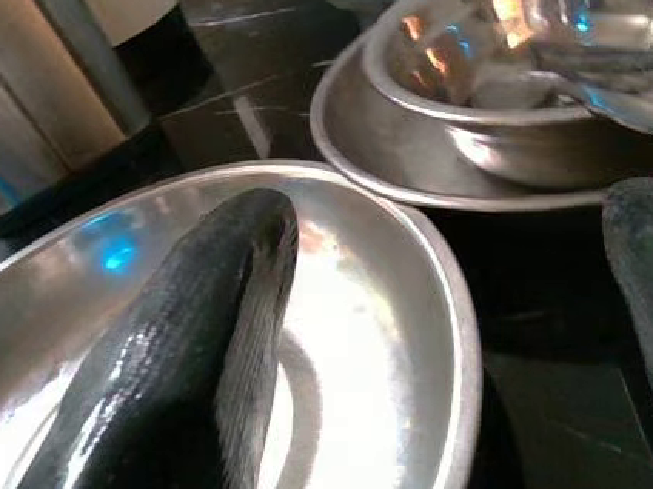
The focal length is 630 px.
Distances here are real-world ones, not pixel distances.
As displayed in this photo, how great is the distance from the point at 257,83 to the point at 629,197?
0.960 ft

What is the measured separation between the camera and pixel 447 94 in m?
0.216

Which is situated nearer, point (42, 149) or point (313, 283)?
point (313, 283)

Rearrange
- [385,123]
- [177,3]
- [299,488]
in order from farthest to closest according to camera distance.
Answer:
[177,3] → [385,123] → [299,488]

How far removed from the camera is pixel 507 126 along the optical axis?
0.543 feet

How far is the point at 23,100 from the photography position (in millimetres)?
303

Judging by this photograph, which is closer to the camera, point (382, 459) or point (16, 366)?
point (382, 459)

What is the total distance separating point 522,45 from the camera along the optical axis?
224mm

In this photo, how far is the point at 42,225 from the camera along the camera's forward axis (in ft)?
0.992

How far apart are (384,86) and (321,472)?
0.364ft

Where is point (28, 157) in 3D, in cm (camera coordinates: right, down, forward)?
(-15.3, -4.5, 31.5)

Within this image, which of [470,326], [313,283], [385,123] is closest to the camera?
[470,326]

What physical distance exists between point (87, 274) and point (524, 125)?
6.35 inches

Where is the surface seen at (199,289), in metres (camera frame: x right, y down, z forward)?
(-0.014, 0.005, 0.068)

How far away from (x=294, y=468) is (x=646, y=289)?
0.343 ft

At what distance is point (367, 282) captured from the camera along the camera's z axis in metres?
0.180

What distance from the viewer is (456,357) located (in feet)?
0.421

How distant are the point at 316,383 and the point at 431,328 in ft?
0.139

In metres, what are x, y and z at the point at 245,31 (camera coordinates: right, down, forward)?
(-0.059, -0.155, 0.432)

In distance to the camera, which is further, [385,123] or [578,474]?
[385,123]

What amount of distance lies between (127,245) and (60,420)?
0.572 ft

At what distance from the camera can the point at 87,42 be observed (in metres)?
0.310

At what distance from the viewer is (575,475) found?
143 millimetres
